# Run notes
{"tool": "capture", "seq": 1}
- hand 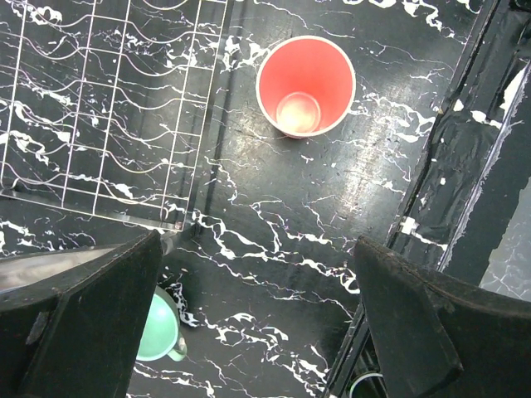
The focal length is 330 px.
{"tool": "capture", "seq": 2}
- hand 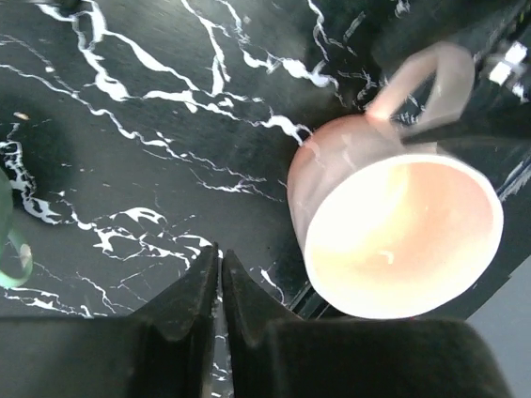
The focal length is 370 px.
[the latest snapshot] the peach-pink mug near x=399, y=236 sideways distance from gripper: 10.8 cm to the right
